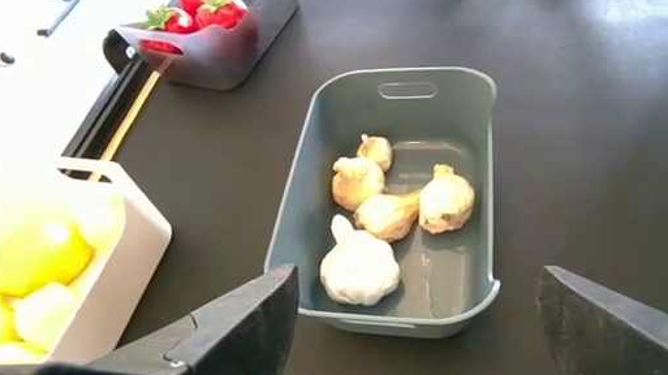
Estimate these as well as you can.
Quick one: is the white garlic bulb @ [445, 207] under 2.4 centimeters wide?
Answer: nope
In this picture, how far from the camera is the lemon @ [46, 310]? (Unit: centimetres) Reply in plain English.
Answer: The camera is 32.6 centimeters from the lemon @ [46, 310].
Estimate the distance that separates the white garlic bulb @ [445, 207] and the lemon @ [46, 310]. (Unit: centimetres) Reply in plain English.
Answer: 32.1 centimeters or so.
